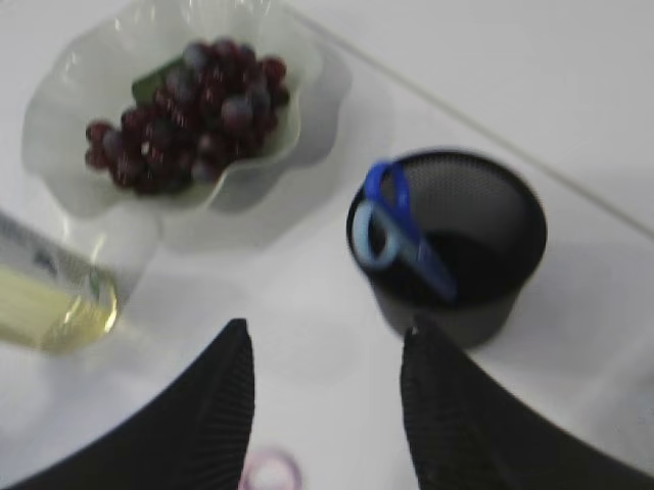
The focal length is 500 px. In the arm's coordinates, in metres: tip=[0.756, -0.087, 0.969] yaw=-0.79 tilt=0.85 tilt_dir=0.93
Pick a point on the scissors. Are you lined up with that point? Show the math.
Scissors: pixel (407, 244)
Going straight down, the gripper lands at: (375, 396)
Error right in the picture ≈ 0.024 m
Error up in the picture ≈ 0.064 m
Picture right, in the arm's axes = (cos(yaw), sin(yaw)) = (cos(-0.79), sin(-0.79)) = (0.704, -0.710)
Picture up, in the arm's axes = (-sin(yaw), cos(yaw)) = (0.710, 0.704)
Move = error right · picture right + error up · picture up = 0.024 · (0.704, -0.710) + 0.064 · (0.710, 0.704) = (0.062, 0.028) m
Target = tip + move = (0.756, -0.087) + (0.062, 0.028) = (0.818, -0.059) m
Length of the move = √(0.062² + 0.028²) = 0.068 m
Lined up (within 0.02 m)? 0.068 ≥ 0.02, so no
